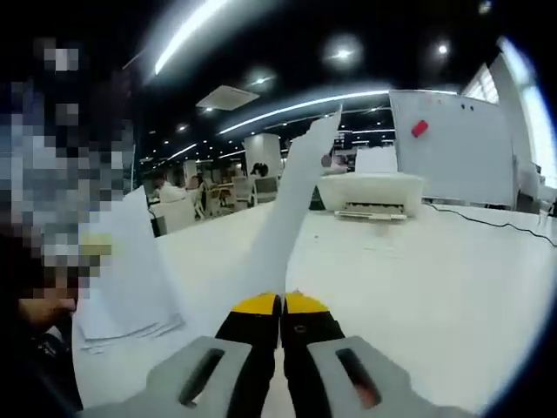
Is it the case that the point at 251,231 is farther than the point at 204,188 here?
No

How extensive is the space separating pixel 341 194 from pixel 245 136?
16.152 ft

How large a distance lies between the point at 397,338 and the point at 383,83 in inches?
160.83

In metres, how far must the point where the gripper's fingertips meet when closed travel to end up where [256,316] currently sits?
0.053

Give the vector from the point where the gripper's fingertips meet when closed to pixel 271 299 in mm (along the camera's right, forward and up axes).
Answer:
(-16, -27, 3)

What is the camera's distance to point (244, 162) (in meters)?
5.035

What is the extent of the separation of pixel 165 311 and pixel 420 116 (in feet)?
3.900

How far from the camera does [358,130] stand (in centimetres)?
456.3

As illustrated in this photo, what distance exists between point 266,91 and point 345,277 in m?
3.735

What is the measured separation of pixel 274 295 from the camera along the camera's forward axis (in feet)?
0.345

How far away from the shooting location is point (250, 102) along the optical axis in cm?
343.9

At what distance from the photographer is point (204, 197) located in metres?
2.704

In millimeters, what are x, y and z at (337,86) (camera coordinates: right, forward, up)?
(1155, 2917, 2496)

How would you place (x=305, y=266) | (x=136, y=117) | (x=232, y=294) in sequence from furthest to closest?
1. (x=136, y=117)
2. (x=305, y=266)
3. (x=232, y=294)

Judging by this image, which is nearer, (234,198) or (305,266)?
(305,266)

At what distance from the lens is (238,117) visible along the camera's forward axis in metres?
4.129

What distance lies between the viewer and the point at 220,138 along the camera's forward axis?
474.4cm

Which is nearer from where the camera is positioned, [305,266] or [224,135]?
[305,266]

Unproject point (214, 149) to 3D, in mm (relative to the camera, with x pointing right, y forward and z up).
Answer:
(-1831, 4738, 1749)

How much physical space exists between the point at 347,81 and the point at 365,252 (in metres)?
3.645

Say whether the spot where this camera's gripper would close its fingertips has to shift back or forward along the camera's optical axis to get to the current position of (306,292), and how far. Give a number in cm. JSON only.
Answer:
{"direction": "forward", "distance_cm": 13.5}

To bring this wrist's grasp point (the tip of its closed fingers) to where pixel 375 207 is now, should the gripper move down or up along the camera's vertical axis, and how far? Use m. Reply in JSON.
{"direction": "up", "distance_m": 0.070}

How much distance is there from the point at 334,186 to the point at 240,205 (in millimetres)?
3409

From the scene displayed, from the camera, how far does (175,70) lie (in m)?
1.752

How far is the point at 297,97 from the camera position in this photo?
3.397m

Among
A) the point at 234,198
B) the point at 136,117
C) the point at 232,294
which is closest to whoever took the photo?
the point at 232,294

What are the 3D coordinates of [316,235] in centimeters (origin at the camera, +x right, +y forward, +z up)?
(10.2, 49.9, -6.7)
